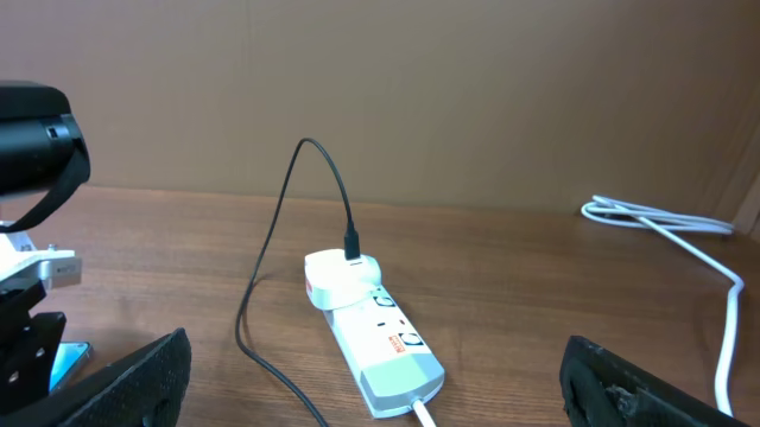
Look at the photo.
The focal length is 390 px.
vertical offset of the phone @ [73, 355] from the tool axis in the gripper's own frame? 16.7 cm down.
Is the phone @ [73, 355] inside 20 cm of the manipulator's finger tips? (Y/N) N.
